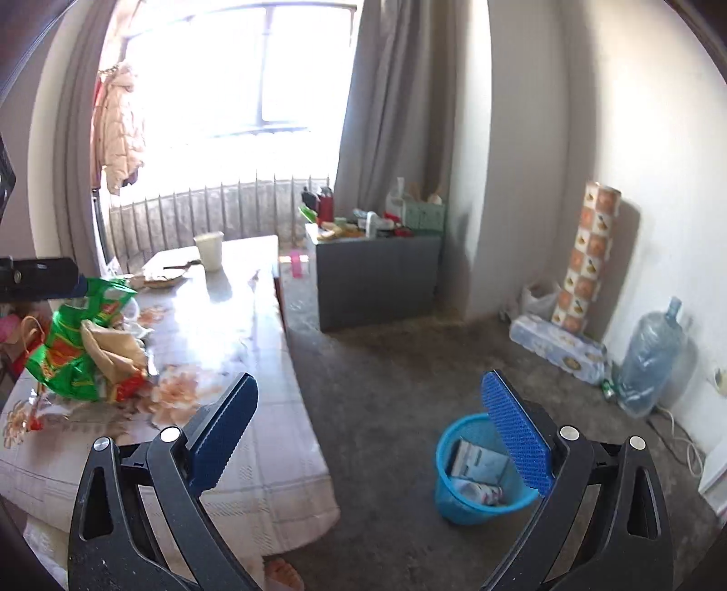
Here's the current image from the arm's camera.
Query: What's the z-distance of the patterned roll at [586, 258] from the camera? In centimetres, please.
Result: About 94.0cm.
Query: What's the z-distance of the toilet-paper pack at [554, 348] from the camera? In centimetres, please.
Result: About 100.9cm.
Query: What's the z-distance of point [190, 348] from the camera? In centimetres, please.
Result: About 29.6cm.
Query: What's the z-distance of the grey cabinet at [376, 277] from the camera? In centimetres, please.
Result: About 117.2cm.
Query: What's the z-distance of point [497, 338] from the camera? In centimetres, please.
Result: About 119.5cm.
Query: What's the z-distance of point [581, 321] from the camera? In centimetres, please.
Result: About 102.9cm.
